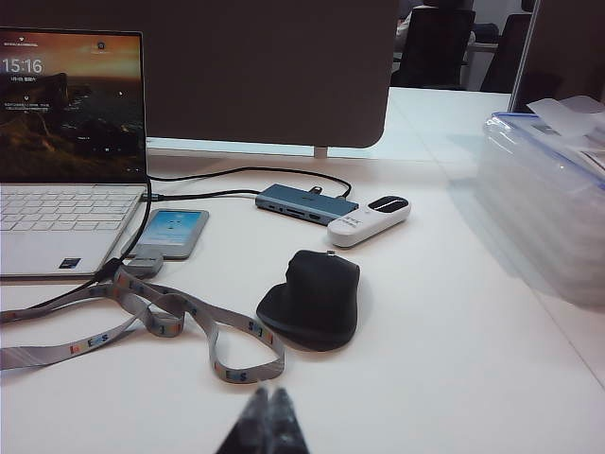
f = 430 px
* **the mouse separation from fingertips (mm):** 238
